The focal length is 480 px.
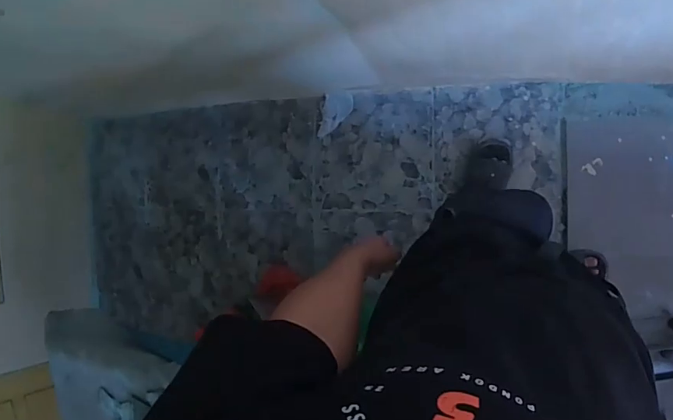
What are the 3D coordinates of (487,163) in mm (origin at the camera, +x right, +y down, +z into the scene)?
(418, -129, 1281)

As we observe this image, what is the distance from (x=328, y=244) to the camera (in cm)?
162.6

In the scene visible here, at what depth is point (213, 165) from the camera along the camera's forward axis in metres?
1.835

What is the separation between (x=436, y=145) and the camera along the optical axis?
4.770ft

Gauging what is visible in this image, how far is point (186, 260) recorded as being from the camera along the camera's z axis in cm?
190.9

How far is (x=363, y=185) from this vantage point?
1563 mm

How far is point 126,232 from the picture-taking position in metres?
2.009

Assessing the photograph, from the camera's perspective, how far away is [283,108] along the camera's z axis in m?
1.670

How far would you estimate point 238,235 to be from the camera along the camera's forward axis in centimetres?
176.7

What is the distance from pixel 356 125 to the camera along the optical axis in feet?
5.123
